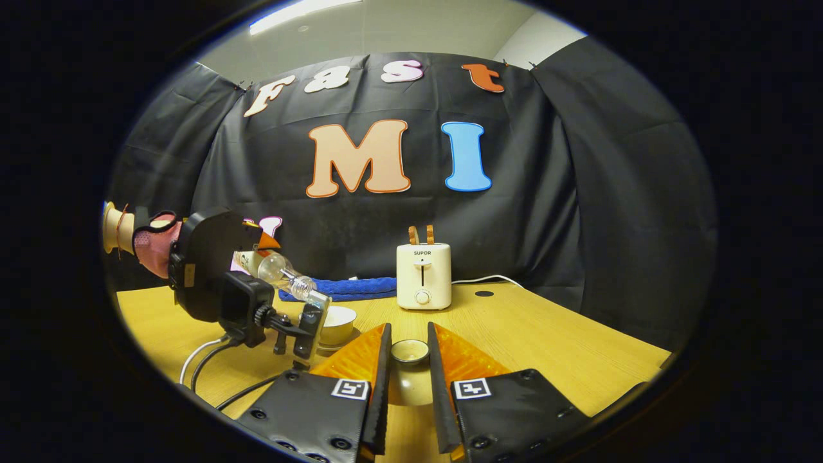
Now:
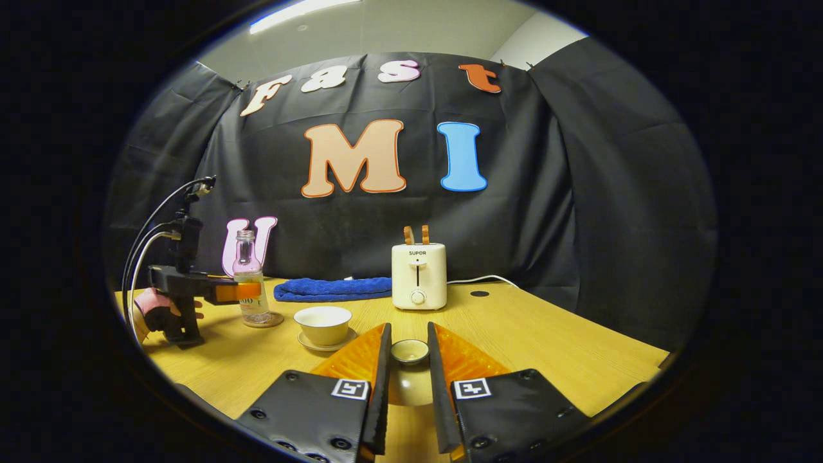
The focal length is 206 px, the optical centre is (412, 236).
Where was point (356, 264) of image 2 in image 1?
[361, 264]
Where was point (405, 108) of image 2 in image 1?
[409, 108]
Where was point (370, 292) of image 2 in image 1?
[374, 292]
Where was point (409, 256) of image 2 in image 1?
[414, 256]
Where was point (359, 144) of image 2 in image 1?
[363, 144]
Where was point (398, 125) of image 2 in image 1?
[402, 125]
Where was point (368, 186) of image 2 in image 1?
[373, 186]
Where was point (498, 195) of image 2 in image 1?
[503, 195]
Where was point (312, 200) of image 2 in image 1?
[316, 200]
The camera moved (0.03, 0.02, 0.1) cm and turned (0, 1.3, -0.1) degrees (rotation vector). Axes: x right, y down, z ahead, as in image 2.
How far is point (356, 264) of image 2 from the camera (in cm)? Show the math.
In image 1: (361, 264)
Lens distortion: small
Corrected for the turn = (361, 264) rotated by (0, -1.3, 0.1) degrees = (356, 264)
Shift in x = 356 − 356 = 0 px, too small to triangulate
Depth by eye ≈ 73.8 cm
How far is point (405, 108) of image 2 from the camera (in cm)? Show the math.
In image 1: (409, 108)
Lens distortion: too large to triangulate
Depth by eye ≈ 70.1 cm
